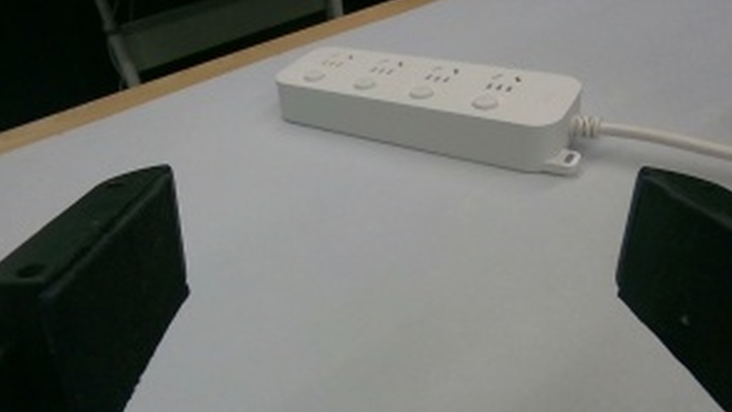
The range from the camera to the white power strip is 32 cm.
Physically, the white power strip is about 20 cm in length.
